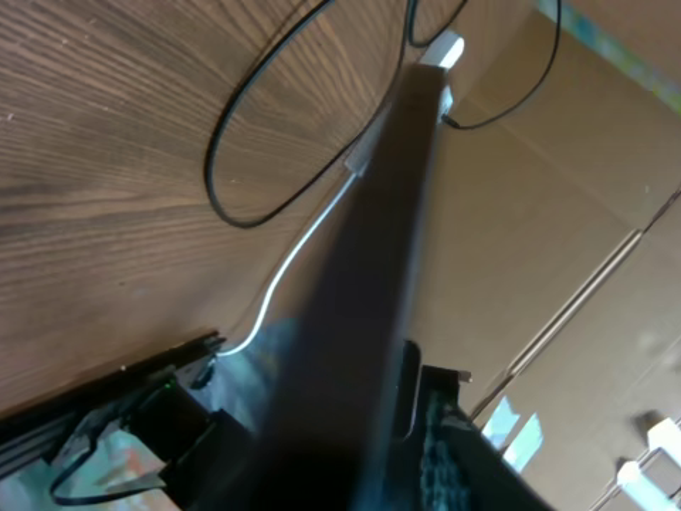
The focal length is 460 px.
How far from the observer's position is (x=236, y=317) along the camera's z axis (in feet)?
2.201

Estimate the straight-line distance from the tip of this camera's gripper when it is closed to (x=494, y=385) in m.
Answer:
0.934

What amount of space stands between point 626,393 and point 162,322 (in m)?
0.872

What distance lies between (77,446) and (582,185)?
2.912 feet

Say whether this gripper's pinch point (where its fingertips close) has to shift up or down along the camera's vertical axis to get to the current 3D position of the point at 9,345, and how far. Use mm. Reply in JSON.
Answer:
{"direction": "down", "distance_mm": 22}

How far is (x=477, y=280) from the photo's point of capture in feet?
3.067

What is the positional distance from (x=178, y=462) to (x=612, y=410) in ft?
2.744

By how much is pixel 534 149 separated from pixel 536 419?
1.817 ft

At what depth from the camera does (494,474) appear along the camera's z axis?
61 mm

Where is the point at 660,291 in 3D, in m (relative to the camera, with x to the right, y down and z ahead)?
(0.622, 0.070, 0.839)

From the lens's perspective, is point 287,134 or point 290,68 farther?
point 287,134

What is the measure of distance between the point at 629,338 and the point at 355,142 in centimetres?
69.8

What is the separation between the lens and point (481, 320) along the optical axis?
36.93 inches

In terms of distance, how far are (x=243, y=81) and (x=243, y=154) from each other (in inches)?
2.83

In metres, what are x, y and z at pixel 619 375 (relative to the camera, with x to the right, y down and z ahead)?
(0.558, 0.240, 0.872)

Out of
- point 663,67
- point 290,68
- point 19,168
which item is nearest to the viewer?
point 19,168

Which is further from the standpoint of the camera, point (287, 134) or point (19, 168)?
point (287, 134)

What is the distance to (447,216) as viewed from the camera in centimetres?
94.5

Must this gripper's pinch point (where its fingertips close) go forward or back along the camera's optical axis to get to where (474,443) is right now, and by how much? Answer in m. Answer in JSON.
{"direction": "back", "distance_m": 0.025}

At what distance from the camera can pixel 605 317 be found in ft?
2.861

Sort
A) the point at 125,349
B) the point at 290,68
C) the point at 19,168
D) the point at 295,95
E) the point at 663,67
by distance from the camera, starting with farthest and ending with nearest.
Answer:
1. the point at 663,67
2. the point at 125,349
3. the point at 295,95
4. the point at 290,68
5. the point at 19,168

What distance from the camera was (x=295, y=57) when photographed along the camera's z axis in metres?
0.331

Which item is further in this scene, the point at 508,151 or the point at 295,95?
the point at 508,151

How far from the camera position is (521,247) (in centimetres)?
90.7

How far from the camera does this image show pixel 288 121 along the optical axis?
15.34 inches

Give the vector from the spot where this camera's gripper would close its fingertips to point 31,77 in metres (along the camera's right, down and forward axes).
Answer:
(-0.130, -0.105, 0.098)

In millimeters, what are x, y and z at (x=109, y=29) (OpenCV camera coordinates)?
(-98, -97, 205)
